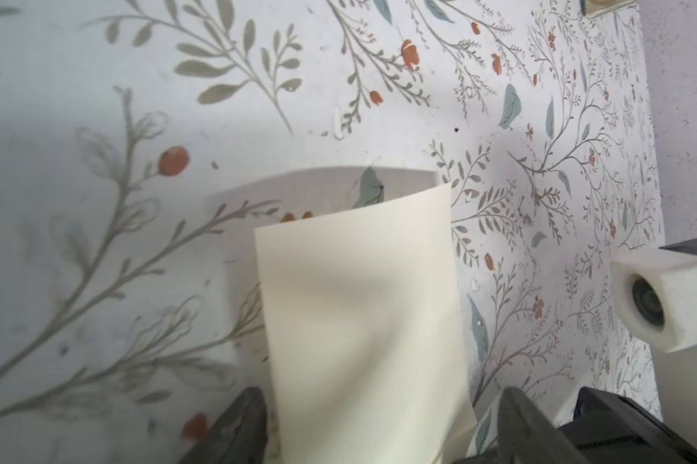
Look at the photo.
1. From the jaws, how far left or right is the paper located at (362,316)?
5 millimeters left
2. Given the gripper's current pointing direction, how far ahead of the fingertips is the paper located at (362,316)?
26 millimeters
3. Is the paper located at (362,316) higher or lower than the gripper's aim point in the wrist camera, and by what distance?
5 millimeters up
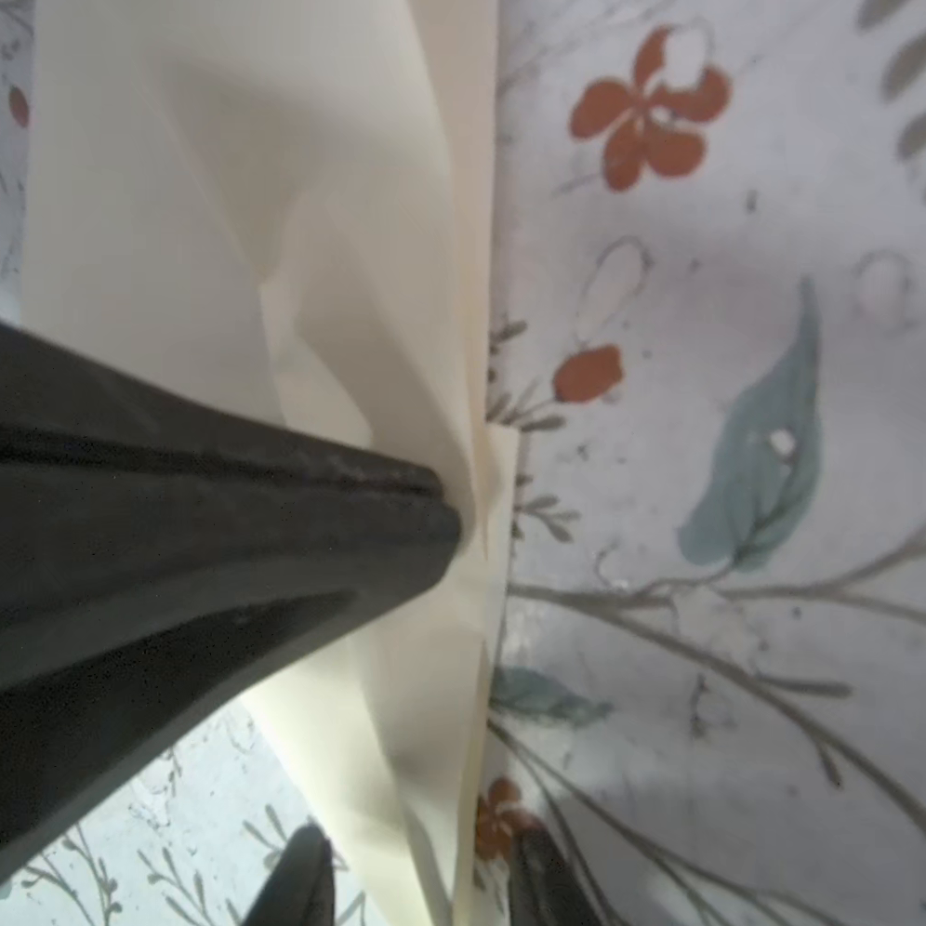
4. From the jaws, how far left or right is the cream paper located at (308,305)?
18 millimeters left
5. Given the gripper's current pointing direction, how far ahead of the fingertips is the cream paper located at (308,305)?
43 millimeters
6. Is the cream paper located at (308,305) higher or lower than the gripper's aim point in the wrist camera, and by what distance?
70 millimeters up
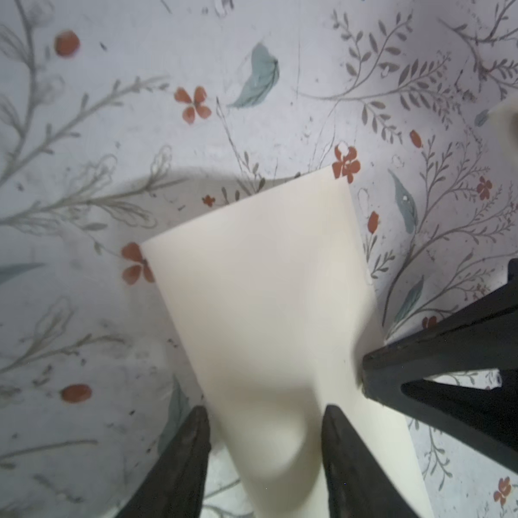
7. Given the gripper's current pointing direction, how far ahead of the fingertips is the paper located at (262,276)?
34 millimeters
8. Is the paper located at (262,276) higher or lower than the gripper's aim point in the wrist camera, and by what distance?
32 millimeters up
